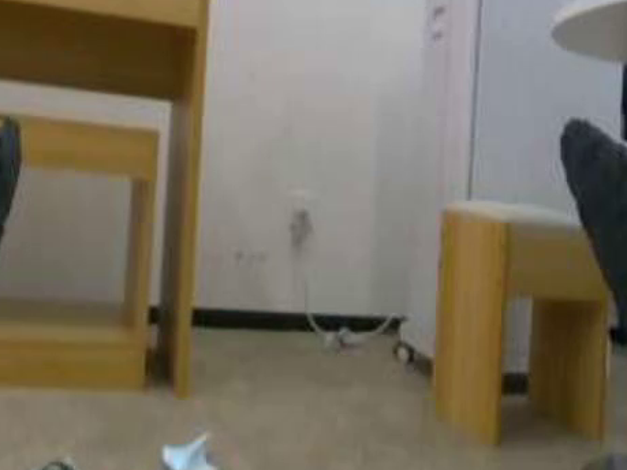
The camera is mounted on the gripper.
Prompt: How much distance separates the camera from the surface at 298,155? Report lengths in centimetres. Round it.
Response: That's 243 cm.

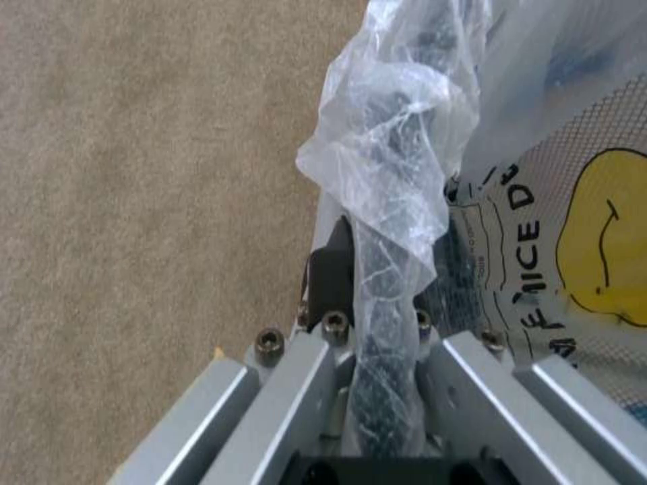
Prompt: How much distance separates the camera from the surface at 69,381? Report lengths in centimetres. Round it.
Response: That's 35 cm.

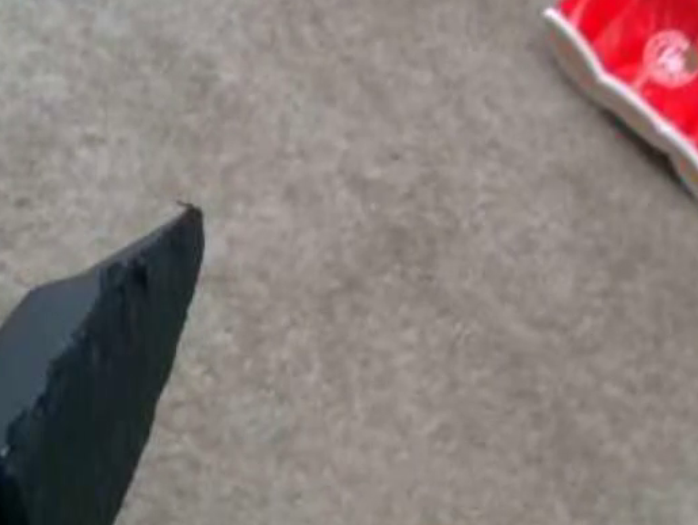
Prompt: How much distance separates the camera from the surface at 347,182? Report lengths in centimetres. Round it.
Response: That's 37 cm.

